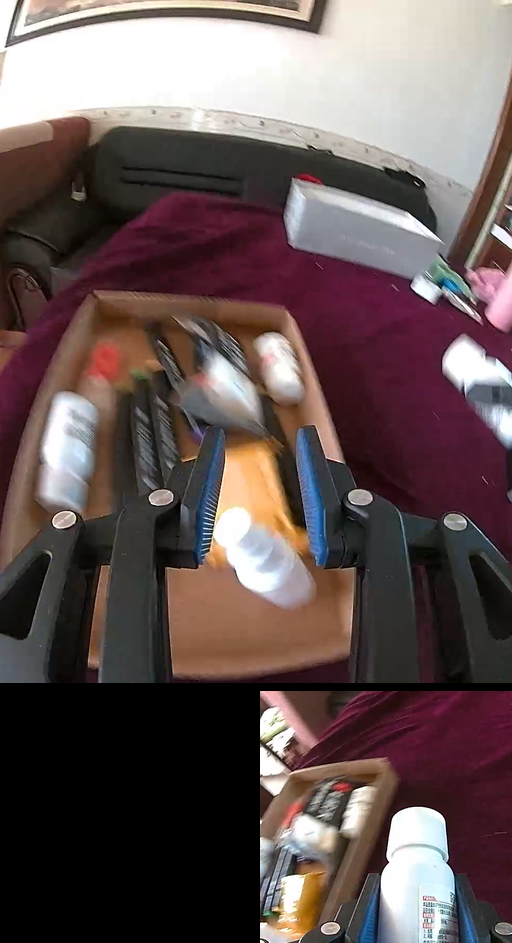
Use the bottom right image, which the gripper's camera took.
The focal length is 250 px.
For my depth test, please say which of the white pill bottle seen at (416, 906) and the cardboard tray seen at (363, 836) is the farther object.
The cardboard tray

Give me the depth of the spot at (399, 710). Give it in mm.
422mm

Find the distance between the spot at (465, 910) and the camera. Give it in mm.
87mm

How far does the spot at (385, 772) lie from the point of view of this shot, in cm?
29.1cm

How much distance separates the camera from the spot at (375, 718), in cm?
43.3cm

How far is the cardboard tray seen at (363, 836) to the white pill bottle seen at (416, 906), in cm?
17.4cm

